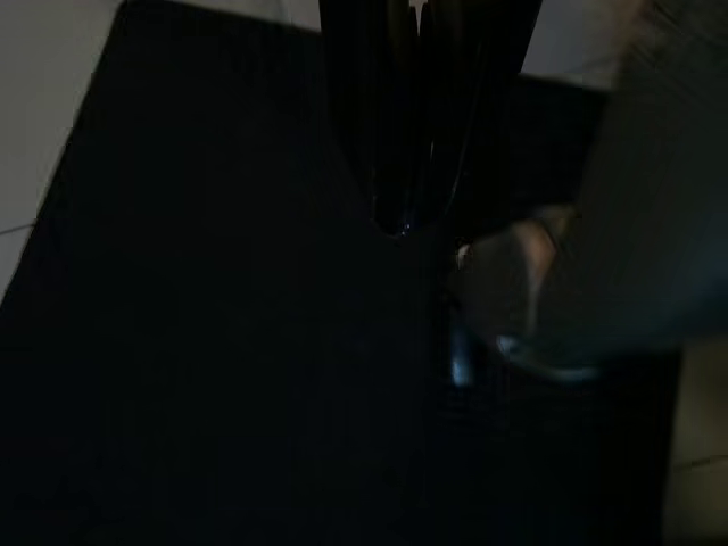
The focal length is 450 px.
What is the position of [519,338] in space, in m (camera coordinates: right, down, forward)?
(0.097, 0.036, 0.282)

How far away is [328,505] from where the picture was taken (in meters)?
0.592

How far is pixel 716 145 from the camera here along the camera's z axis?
128mm

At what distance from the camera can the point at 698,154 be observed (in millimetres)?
161

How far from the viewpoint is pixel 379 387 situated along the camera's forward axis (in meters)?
0.617

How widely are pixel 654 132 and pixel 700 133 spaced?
45mm

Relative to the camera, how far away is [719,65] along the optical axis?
0.117 meters

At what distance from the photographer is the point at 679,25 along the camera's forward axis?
0.128m

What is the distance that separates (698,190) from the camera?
16.9cm

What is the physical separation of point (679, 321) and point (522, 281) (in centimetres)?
8.7

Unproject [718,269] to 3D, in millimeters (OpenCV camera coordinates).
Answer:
(142, -5, 179)

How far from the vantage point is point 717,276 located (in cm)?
18.1

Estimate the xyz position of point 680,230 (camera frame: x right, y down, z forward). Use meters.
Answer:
(0.129, -0.021, 0.182)

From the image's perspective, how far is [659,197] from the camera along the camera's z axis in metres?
0.183
